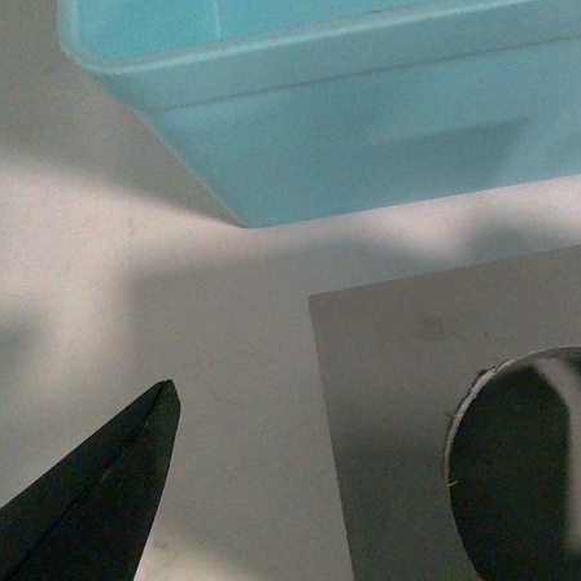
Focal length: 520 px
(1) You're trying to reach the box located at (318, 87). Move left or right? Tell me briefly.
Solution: Easy: left.
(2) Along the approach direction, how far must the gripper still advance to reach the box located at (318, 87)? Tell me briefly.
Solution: 0.038 meters ahead.
